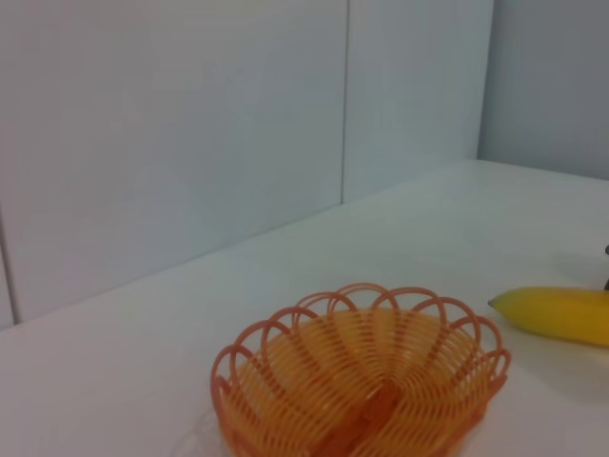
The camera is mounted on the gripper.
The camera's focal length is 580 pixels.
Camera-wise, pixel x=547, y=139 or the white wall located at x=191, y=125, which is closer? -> white wall located at x=191, y=125
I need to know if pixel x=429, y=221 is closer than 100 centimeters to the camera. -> yep
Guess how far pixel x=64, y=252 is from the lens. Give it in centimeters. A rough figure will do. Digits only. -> 44
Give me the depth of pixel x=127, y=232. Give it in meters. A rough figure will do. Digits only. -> 0.48
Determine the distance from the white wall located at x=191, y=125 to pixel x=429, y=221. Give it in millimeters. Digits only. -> 294
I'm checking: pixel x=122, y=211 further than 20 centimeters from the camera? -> yep
